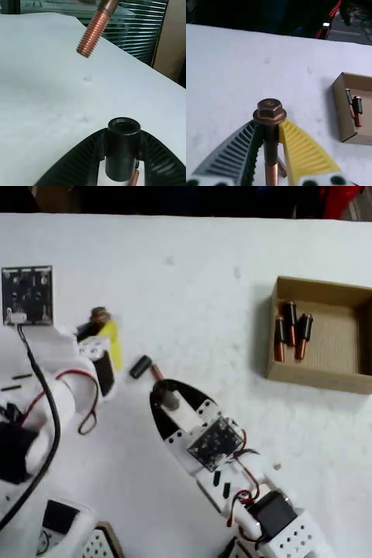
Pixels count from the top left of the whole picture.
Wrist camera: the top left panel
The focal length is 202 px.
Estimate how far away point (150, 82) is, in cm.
47.2
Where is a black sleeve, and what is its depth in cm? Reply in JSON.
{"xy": [123, 149], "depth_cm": 12.3}
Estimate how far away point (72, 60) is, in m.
0.471
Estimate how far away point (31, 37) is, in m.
0.520
